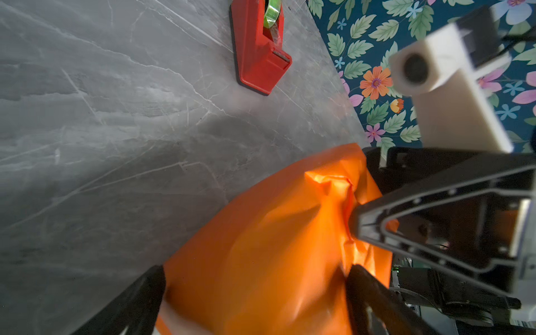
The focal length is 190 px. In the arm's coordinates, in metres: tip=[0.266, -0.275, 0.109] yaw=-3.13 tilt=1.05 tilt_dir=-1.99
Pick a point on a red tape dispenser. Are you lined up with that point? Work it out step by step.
Red tape dispenser: pixel (255, 16)
Going straight down, the gripper lands at: (255, 278)
Offset right in the image ≈ 0.028 m
Offset up in the image ≈ 0.299 m
Image right, in the arm's axes = (cos(yaw), sin(yaw)) = (cos(-3.13), sin(-3.13)) = (-1.000, -0.012)
Image up, in the arm's axes = (-sin(yaw), cos(yaw)) = (0.012, -1.000)
Move = offset right · image right + offset up · image up = 0.028 · (-1.000, -0.012) + 0.299 · (0.012, -1.000) = (-0.024, -0.299) m
New position = tip + move = (0.266, -0.275) + (-0.024, -0.299) = (0.242, -0.574) m
Length of the move = √((-0.024)² + (-0.299)²) = 0.300 m
Lined up (within 0.02 m)? 0.300 ≥ 0.02, so no
